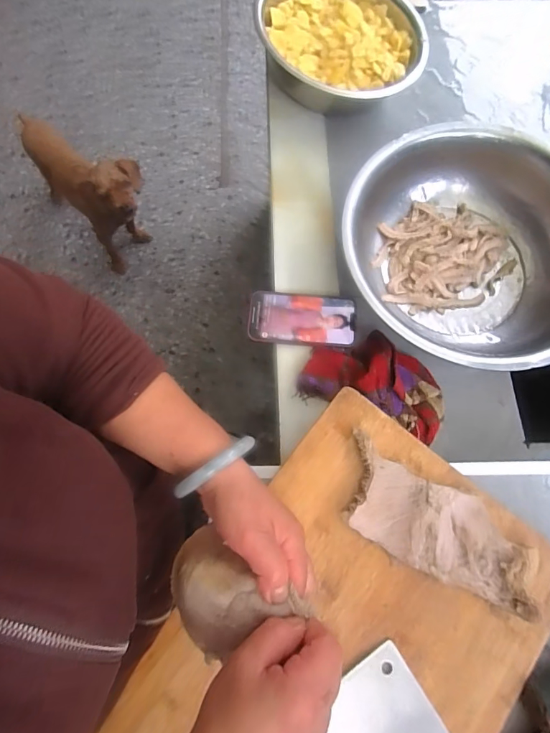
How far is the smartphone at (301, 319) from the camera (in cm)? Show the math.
Opposite edges: (248, 316), (354, 326)
True span across the line of sight ~ 14.8 cm
Span in pixels = sqrt((354 - 248)**2 + (326 - 316)**2) = 106 px
Focal length ~ 410 px
Distance = focal length * true span / span in pixels = 410 * 14.8 / 106 = 57.2 cm
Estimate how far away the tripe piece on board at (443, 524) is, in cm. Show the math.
Opposite edges: (348, 506), (536, 612)
True span across the line of sight ~ 22.7 cm
Span in pixels = sqrt((536 - 348)**2 + (612 - 506)**2) = 216 px
Distance = focal length * true span / span in pixels = 410 * 22.7 / 216 = 43.1 cm
